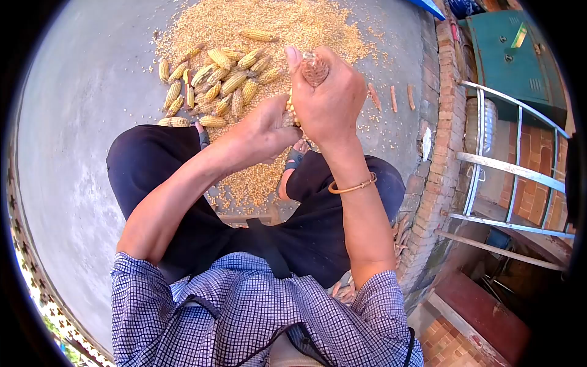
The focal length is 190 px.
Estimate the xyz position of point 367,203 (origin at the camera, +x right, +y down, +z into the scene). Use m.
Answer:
(0.099, 0.030, 0.241)

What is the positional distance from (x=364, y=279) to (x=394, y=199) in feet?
0.500

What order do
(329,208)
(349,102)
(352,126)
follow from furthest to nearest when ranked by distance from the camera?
1. (329,208)
2. (352,126)
3. (349,102)

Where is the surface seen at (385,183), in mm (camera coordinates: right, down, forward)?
(156, 4, 298)

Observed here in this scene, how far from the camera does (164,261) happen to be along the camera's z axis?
28.5 centimetres

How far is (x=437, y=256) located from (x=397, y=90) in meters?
1.231

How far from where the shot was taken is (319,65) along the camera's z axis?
0.487ft

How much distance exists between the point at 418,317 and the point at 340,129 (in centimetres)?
196.8

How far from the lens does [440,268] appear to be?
1145 mm

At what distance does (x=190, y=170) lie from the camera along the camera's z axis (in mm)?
186

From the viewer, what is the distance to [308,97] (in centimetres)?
17.4

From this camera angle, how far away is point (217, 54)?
18.79 inches

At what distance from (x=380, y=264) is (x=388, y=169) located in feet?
0.542

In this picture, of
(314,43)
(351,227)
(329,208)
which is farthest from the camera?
(314,43)

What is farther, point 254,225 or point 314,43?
point 314,43

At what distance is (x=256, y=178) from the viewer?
727 mm

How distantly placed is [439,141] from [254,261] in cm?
115.2

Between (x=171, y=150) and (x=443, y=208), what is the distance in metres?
1.325

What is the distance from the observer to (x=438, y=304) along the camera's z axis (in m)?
1.085

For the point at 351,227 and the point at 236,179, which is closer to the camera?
the point at 351,227

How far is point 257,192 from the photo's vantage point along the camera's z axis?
74.5 centimetres

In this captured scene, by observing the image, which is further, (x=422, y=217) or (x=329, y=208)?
(x=422, y=217)

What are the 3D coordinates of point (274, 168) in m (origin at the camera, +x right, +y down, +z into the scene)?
(-0.076, -0.049, 0.736)
